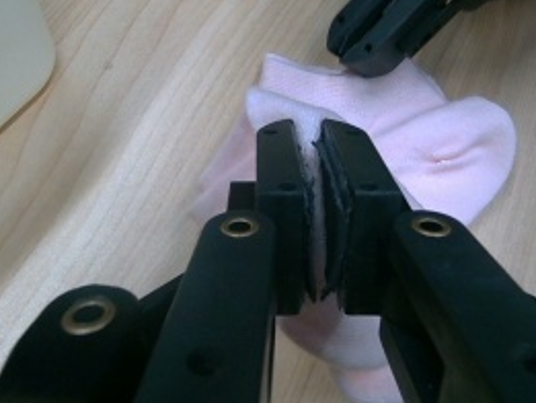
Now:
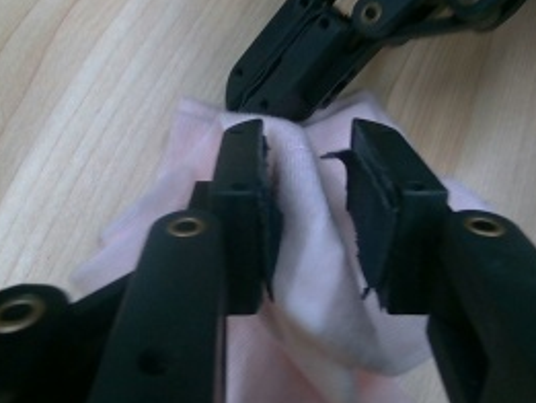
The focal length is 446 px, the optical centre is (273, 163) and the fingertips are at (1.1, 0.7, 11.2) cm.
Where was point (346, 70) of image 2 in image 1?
[434, 24]
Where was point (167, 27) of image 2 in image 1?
[263, 9]
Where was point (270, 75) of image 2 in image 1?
[375, 22]
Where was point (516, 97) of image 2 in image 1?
[535, 77]
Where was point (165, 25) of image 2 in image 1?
[262, 8]
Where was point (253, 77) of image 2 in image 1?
[355, 24]
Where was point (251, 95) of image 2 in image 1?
[356, 41]
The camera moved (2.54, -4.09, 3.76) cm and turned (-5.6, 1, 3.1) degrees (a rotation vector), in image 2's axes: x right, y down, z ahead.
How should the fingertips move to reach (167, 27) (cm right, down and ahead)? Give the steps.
Match in image 1: (263, 9)
Lens distortion: small
With the camera's turn undone = (263, 9) rotated by (5.6, -1, -3.1) degrees = (245, -41)
Shift in x = 245 - 167 = 78 px
Pixels from centre = 245 - 273 = -28 px
Depth = (focal length * move right - pixels from centre * move ahead) / shift = (446 * 2.54 - (-28) * 3.76) / 78 = (1132.84 - (-105.28)) / 78 = 1238.12 / 78 = 15.9 cm
Right of the camera = (x - centre x) * depth / focal length = (167 - 273) * 15.9 / 446 = -3.8 cm
Down from the camera = (y - centre y) * depth / focal length = (27 - 163) * 15.9 / 446 = -4.8 cm
From the fingertips = (right, down, depth) - fingertips = (-3.8, -4.8, 15.9) - (1.1, 0.7, 11.2) = (-4.9, -5.5, 4.7) cm
Between the fingers? no
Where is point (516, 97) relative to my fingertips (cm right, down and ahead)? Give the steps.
Match in image 1: (535, 77)
Lens distortion: small
With the camera's turn undone = (535, 77) rotated by (5.6, -1, -3.1) degrees = (525, 18)
Shift in y = 18 - 97 = -79 px
Pixels from centre = 18 - 163 = -145 px
Depth = (focal length * move down - pixels from centre * move ahead) / shift = (446 * (-4.09) - (-145) * 3.76) / (-79) = (-1824.14 - (-545.2)) / (-79) = -1278.94 / (-79) = 16.2 cm
Right of the camera = (x - centre x) * depth / focal length = (516 - 273) * 16.2 / 446 = 8.8 cm
Down from the camera = (y - centre y) * depth / focal length = (97 - 163) * 16.2 / 446 = -2.4 cm
From the fingertips = (right, down, depth) - fingertips = (8.8, -2.4, 16.2) - (1.1, 0.7, 11.2) = (7.7, -3.1, 5.0) cm
Between the fingers? no
